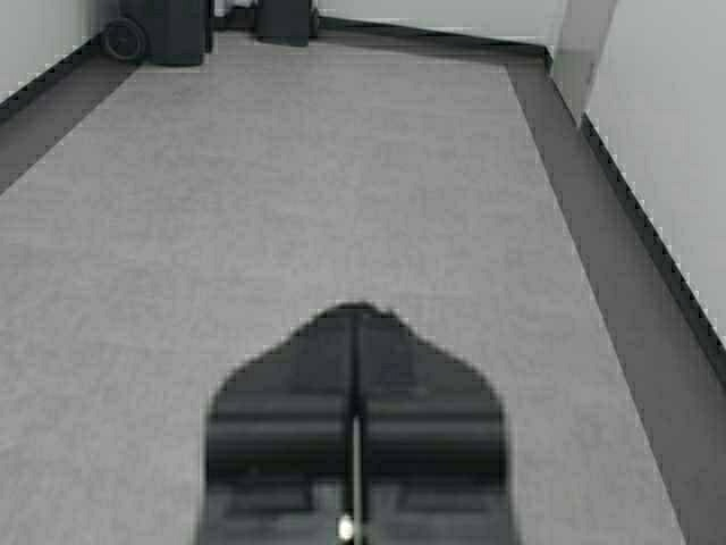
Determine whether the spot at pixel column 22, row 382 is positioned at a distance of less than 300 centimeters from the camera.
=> yep
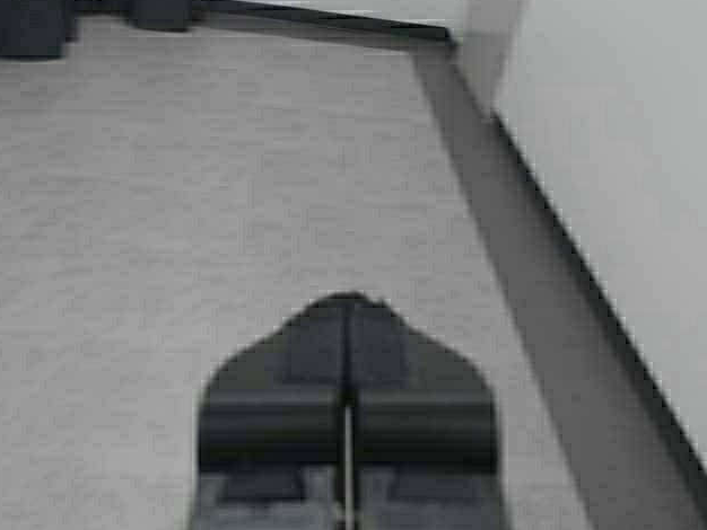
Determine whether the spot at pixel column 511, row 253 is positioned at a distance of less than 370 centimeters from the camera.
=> yep
